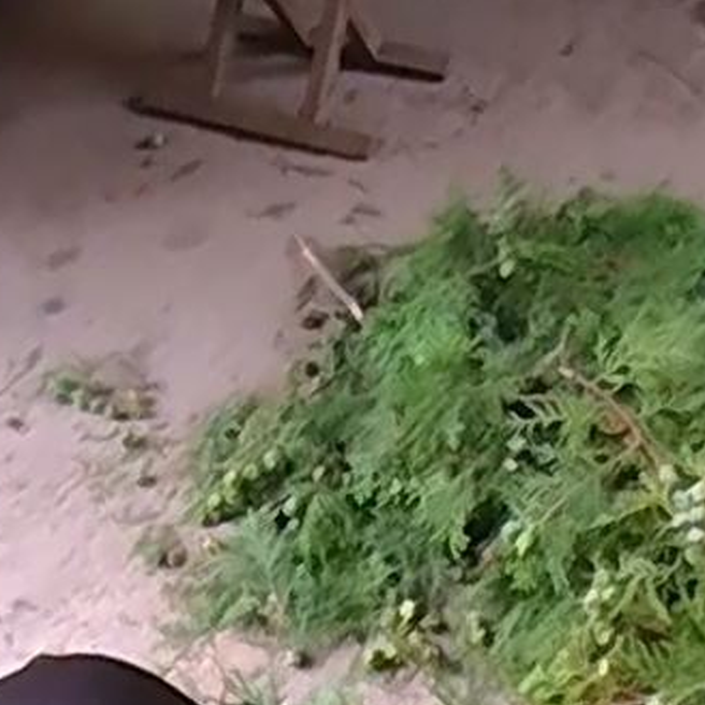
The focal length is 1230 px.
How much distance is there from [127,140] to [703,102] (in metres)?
0.676

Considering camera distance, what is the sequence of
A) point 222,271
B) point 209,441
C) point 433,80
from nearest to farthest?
point 209,441 < point 222,271 < point 433,80

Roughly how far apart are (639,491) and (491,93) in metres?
0.768

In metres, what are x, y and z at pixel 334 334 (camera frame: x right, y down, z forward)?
(-0.017, -0.017, 1.169)

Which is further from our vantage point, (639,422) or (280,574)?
(280,574)

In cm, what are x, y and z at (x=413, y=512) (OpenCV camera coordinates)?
(4.7, 12.2, 94.4)

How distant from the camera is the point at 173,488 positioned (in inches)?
42.15

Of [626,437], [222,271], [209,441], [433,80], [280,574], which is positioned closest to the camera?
[626,437]

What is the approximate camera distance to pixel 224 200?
52.76 inches

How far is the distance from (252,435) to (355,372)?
4.09 inches

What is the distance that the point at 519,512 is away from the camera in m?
0.850

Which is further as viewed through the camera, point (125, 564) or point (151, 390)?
point (151, 390)

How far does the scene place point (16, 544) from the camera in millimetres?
1056

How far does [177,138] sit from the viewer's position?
1448 mm

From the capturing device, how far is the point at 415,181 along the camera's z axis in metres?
1.398

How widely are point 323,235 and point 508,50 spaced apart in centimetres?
41.1

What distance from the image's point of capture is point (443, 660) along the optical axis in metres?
0.908

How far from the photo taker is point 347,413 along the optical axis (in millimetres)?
1035

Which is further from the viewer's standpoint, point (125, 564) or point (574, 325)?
point (125, 564)

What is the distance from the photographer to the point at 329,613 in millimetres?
947

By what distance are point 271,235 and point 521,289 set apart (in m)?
0.379

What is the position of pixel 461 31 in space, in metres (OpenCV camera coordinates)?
(0.140, -0.415, 1.581)

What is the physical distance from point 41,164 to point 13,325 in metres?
0.284
